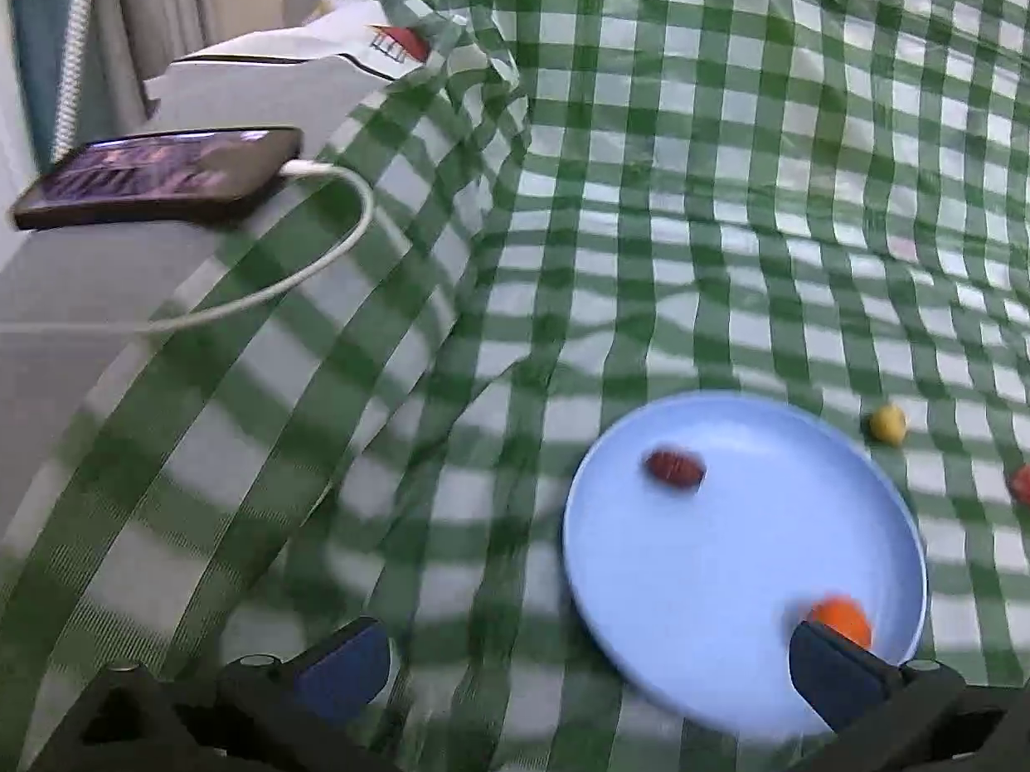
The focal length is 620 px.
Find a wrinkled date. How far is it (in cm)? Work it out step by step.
Position in the image: (678, 469)
Endpoints: (644, 458), (703, 478)
Size in pixels = √((703 − 644)² + (478 − 458)²) = 62 px
Real size ≈ 3.3 cm
Distance = focal length × real size ÷ size in pixels = 620 × 3.3 ÷ 62 = 33.0 cm
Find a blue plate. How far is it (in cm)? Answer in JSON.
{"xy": [692, 589], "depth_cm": 30.4}
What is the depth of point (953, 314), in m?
0.475
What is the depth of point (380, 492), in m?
0.305
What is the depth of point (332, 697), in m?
0.102
